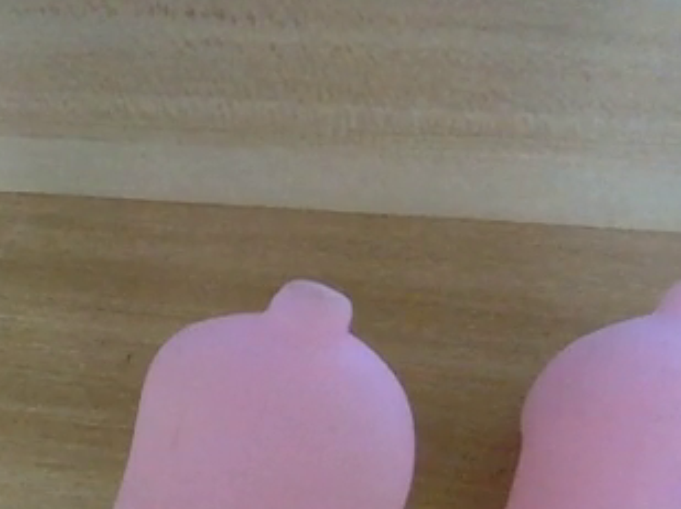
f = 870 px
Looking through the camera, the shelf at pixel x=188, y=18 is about 13.6 centimetres away.
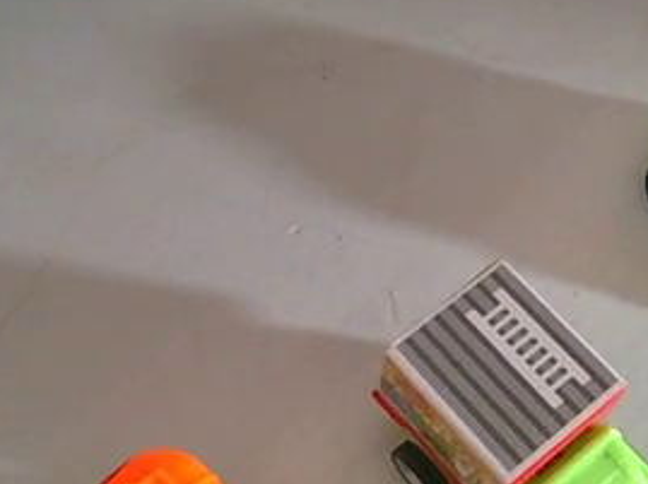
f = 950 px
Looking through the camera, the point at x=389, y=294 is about 19.5 centimetres away.
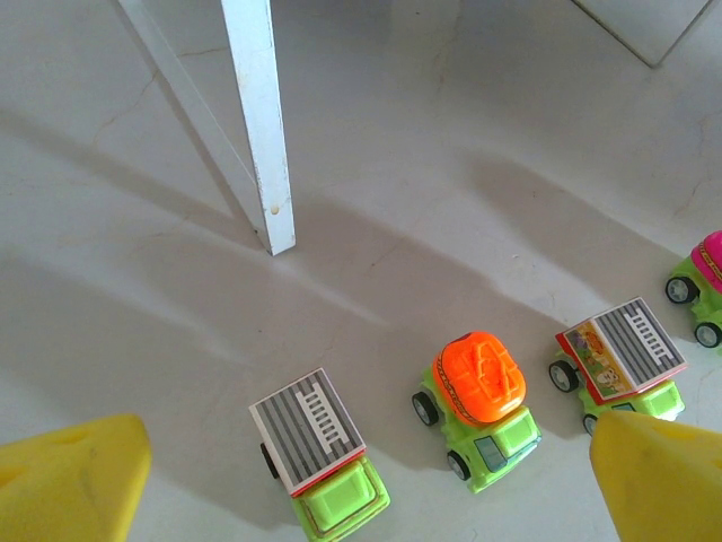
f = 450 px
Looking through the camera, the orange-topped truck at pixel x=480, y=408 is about 14.3 centimetres away.
